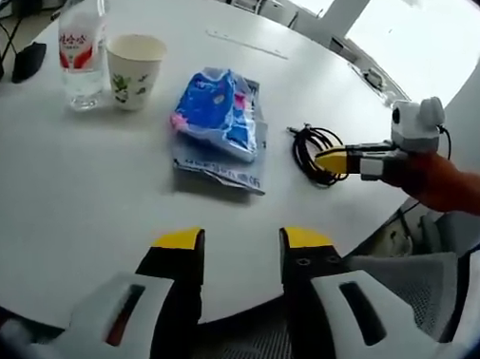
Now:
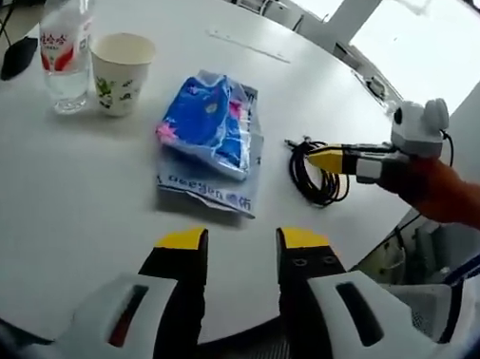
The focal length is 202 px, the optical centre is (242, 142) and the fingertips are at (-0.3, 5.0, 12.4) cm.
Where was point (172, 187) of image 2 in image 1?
[190, 167]
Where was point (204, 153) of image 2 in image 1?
[215, 137]
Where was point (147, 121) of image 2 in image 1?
[159, 114]
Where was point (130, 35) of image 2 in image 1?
[141, 36]
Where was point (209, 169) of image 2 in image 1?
[220, 152]
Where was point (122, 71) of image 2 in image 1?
[138, 67]
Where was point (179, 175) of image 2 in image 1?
[193, 158]
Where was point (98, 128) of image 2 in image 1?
[114, 122]
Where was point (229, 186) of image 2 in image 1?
[239, 167]
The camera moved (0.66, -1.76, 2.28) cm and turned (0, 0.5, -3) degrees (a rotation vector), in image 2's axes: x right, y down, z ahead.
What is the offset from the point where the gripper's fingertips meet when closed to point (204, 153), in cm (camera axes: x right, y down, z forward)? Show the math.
In image 1: (215, 137)
Lens distortion: too large to triangulate
Depth by eye ≈ 18.5 cm
Right of the camera ≈ -3.6 cm
Down from the camera ≈ 1.1 cm
Offset = (right, down, depth) - fingertips = (-3.6, 1.1, 18.5) - (-0.3, 5.0, 12.4) = (-3.3, -3.9, 6.1) cm
Between the fingers? no
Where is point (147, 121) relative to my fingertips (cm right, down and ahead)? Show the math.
In image 1: (159, 114)
Lens distortion: too large to triangulate
Depth by eye ≈ 22.2 cm
Right of the camera ≈ -11.4 cm
Down from the camera ≈ -2.5 cm
Offset = (right, down, depth) - fingertips = (-11.4, -2.5, 22.2) - (-0.3, 5.0, 12.4) = (-11.1, -7.5, 9.8) cm
Between the fingers? no
